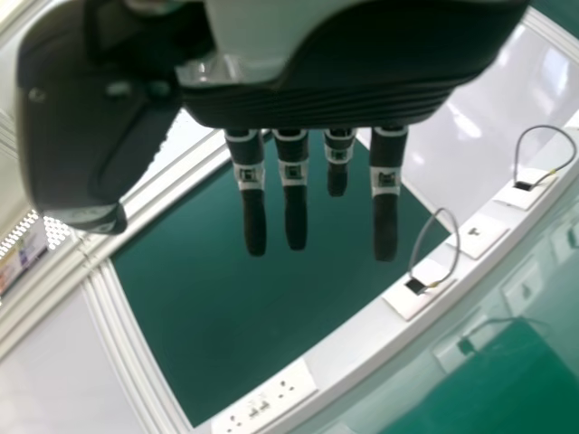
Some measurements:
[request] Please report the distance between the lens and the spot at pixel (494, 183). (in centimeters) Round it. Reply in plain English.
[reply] From the lens, the spot at pixel (494, 183) is about 66 cm away.
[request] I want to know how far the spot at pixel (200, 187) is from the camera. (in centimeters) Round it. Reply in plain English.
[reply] The estimated depth of the spot at pixel (200, 187) from the camera is 74 cm.
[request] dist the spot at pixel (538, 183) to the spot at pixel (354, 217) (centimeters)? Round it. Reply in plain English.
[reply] The actual distance between the spot at pixel (538, 183) and the spot at pixel (354, 217) is close to 37 cm.
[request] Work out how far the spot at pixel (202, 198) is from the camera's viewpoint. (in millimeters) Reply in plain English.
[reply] The spot at pixel (202, 198) has a depth from the camera of 733 mm.
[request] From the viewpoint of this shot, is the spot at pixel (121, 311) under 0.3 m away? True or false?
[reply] false
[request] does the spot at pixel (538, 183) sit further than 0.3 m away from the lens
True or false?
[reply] true
